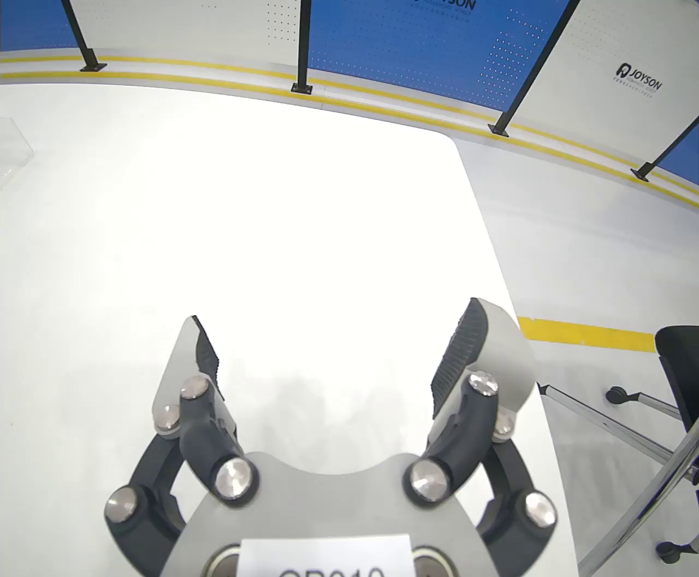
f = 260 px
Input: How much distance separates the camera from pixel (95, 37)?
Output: 1473 millimetres
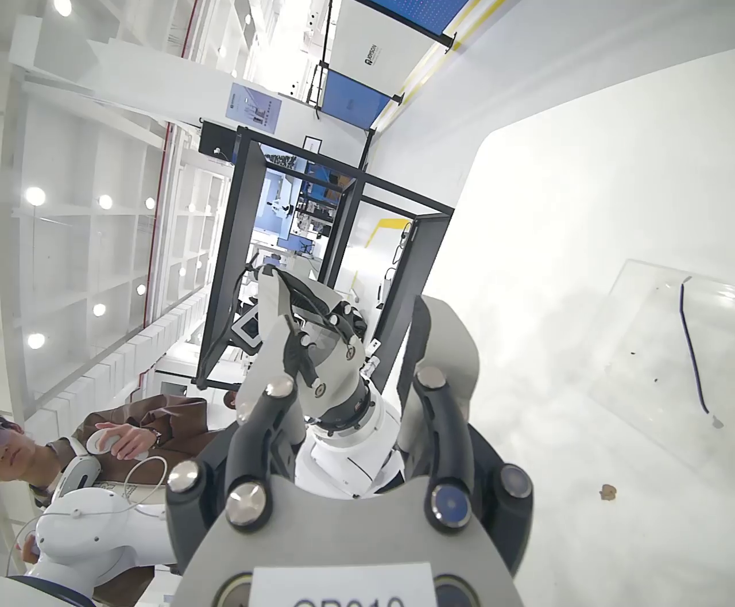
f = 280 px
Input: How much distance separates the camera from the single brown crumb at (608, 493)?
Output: 195 millimetres
